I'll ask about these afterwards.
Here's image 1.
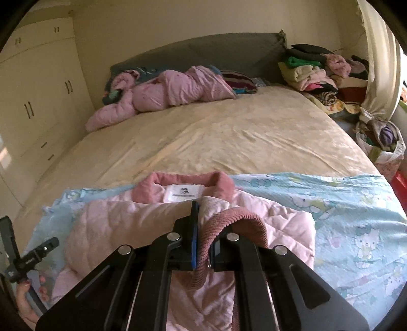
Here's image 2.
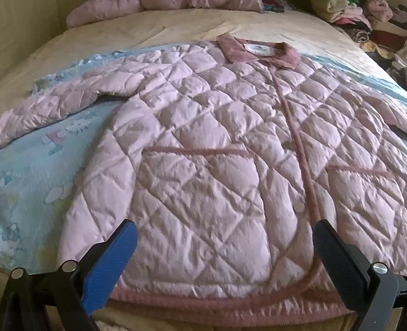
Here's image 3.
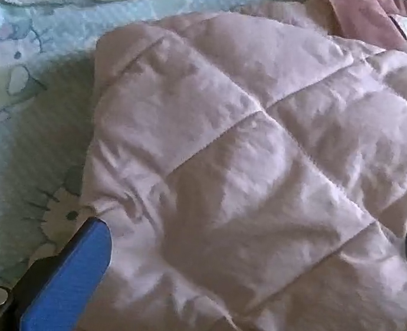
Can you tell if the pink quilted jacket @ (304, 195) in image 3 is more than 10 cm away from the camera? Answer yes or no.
yes
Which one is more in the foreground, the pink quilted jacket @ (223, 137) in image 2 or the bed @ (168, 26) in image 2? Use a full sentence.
Of the pink quilted jacket @ (223, 137) in image 2 and the bed @ (168, 26) in image 2, nearest the camera position is the pink quilted jacket.
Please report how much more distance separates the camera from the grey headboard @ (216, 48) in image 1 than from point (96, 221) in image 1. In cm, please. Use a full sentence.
Taking point (96, 221) in image 1 as the reference, the grey headboard @ (216, 48) in image 1 is farther away by 103.3 cm.
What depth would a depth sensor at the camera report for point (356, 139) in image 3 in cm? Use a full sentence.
Along the camera's viewing axis, point (356, 139) in image 3 is 15.5 cm out.
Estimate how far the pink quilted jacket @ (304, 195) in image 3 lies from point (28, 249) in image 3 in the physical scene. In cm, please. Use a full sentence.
The 3D distance between point (28, 249) in image 3 and the pink quilted jacket @ (304, 195) in image 3 comes to 15.7 cm.
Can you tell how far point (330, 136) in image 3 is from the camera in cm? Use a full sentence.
Point (330, 136) in image 3 has a depth from the camera of 15.7 cm.
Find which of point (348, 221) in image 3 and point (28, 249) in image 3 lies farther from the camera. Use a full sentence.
Of point (348, 221) in image 3 and point (28, 249) in image 3, the more remote from the camera is point (28, 249) in image 3.
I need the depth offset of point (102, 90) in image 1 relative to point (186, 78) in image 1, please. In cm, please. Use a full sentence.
Along the viewing axis, point (102, 90) in image 1 lies beyond point (186, 78) in image 1 by 89.4 cm.
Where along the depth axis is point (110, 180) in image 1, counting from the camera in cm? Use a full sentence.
By my estimate, point (110, 180) in image 1 is 51.2 cm from the camera.
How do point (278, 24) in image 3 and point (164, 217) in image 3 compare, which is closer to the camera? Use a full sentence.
Between point (278, 24) in image 3 and point (164, 217) in image 3, the one that comes first in depth is point (164, 217) in image 3.
